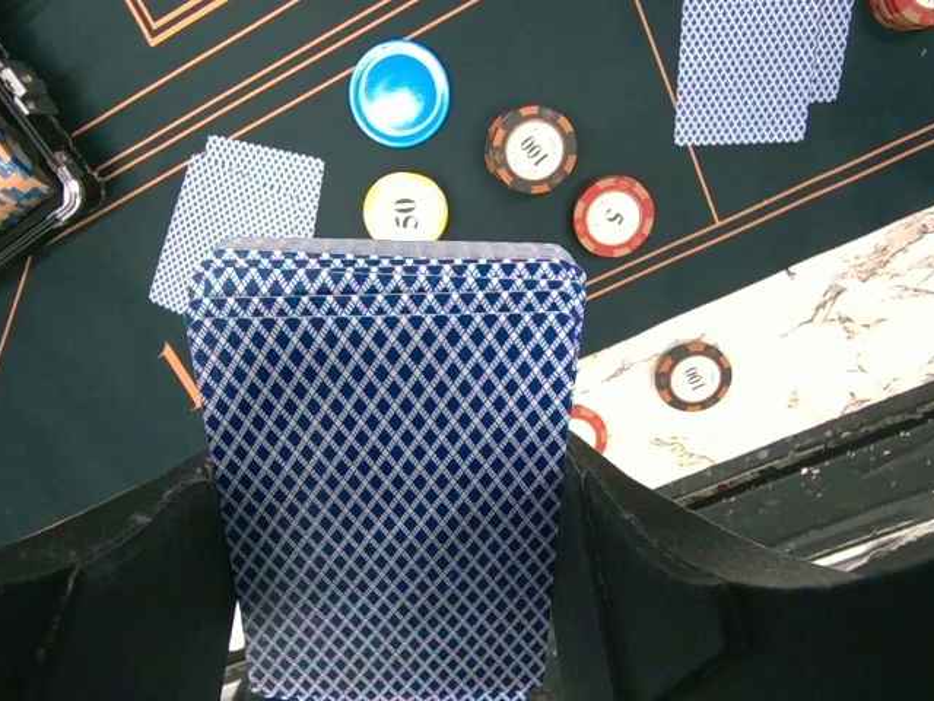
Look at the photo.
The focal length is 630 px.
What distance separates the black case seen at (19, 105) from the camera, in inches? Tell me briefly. In this image, the depth of the black case seen at (19, 105) is roughly 11.6 inches.
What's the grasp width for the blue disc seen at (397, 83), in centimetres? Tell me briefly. The true width of the blue disc seen at (397, 83) is 4.9 centimetres.
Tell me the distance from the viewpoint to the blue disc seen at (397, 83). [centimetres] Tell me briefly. Measured from the camera, the blue disc seen at (397, 83) is 31.0 centimetres away.
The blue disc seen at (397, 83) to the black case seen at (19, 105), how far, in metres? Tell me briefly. Straight-line distance, the blue disc seen at (397, 83) to the black case seen at (19, 105): 0.178 metres.
